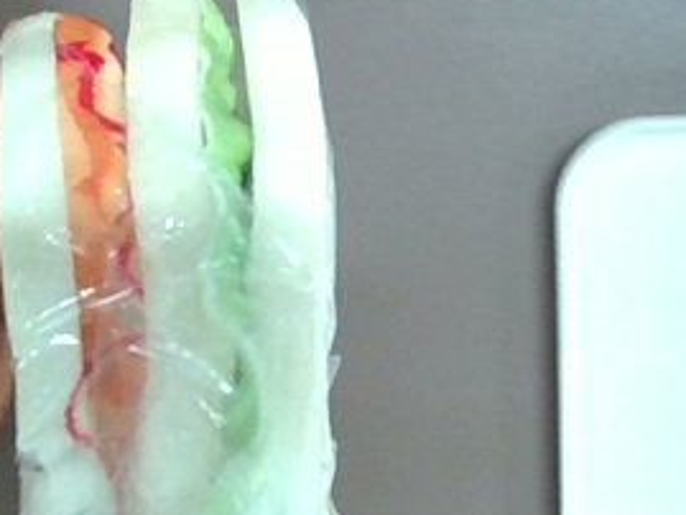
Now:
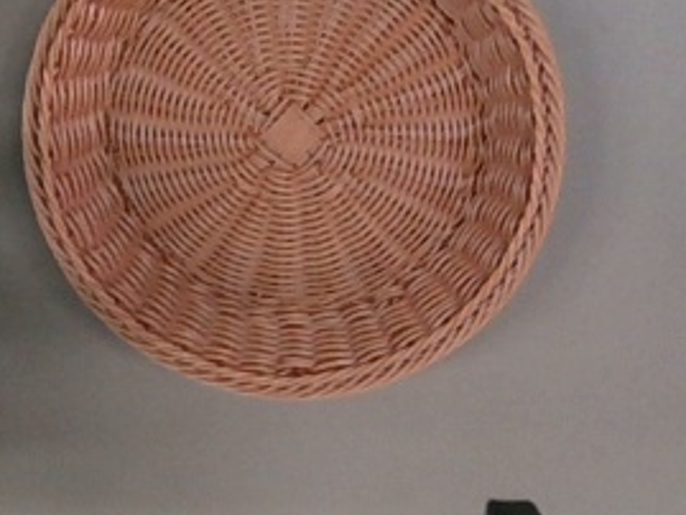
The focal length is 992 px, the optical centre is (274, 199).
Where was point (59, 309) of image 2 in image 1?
out of view
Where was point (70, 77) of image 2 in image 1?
out of view
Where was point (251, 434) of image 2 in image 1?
out of view
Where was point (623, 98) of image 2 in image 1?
hidden
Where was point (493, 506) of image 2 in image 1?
on the gripper
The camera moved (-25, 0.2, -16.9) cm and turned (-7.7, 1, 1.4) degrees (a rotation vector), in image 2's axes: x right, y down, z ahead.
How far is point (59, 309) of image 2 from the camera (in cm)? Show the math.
Same point in image 1: out of view, so can't triangulate
Depth: about 62.9 cm
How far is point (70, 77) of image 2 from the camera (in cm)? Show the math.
Same point in image 1: out of view, so can't triangulate
Depth: about 55.1 cm
